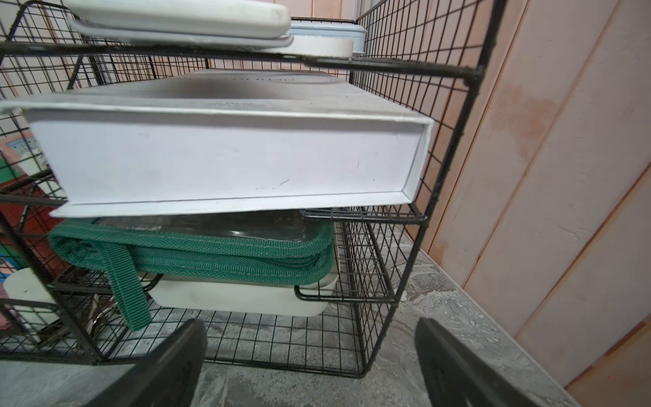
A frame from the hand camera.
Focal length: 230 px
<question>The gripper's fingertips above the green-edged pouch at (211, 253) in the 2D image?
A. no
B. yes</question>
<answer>A</answer>
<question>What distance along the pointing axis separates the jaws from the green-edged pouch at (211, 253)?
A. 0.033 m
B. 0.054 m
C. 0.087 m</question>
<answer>B</answer>
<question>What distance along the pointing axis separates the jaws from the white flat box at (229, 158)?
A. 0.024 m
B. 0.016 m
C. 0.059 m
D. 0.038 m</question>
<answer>D</answer>
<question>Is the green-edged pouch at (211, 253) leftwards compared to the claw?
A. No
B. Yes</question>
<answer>B</answer>
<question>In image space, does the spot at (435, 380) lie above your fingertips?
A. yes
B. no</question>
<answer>B</answer>
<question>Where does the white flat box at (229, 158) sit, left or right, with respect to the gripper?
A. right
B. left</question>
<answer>B</answer>
